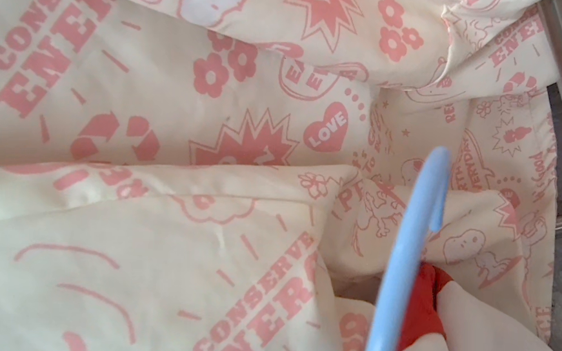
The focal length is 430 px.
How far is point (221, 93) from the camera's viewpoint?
0.205 metres

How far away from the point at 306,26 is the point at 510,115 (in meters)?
0.260

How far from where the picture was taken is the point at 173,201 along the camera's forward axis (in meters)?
0.150

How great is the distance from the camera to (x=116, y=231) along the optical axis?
0.141 m

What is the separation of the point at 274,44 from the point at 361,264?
4.45 inches

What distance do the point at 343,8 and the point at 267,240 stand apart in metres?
0.107

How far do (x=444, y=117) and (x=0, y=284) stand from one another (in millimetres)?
307

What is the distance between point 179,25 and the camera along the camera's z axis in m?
0.185

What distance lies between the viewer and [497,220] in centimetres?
27.6

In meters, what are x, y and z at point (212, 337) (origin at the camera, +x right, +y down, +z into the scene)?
(-0.020, 0.048, 0.146)

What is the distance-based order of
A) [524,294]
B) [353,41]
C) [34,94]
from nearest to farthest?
1. [34,94]
2. [353,41]
3. [524,294]

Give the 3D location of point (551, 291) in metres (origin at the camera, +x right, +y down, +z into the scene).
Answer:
(0.209, 0.085, 0.299)

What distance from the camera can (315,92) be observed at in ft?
0.778

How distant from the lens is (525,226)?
1.038ft

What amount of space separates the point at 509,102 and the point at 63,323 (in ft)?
1.187

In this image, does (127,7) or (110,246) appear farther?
(127,7)

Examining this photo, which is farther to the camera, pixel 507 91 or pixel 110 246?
pixel 507 91

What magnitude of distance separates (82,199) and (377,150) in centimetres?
18.2

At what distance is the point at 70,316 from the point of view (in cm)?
13.7

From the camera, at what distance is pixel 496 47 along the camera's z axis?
0.949 feet

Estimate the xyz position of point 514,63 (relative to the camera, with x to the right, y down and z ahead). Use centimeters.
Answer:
(17.3, -7.8, 29.3)

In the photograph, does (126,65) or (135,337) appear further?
(126,65)

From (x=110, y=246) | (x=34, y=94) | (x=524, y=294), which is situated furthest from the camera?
(x=524, y=294)
